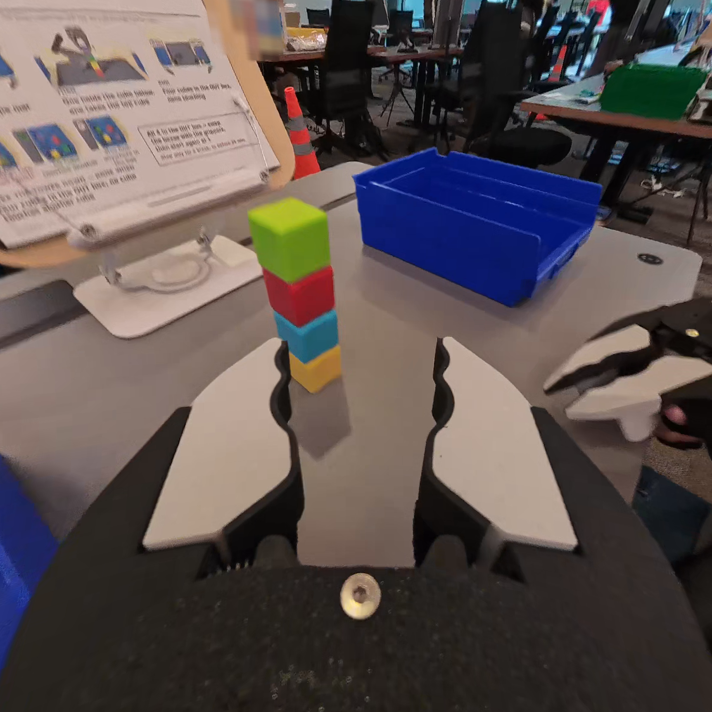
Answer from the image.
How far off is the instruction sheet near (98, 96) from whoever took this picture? 30.8cm.
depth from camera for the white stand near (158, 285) 45.8cm.
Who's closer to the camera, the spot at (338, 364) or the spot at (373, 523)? The spot at (373, 523).
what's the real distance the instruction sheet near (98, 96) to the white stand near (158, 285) 20.4cm.
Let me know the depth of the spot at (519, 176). 51.8cm.
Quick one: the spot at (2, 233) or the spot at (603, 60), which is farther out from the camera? The spot at (603, 60).
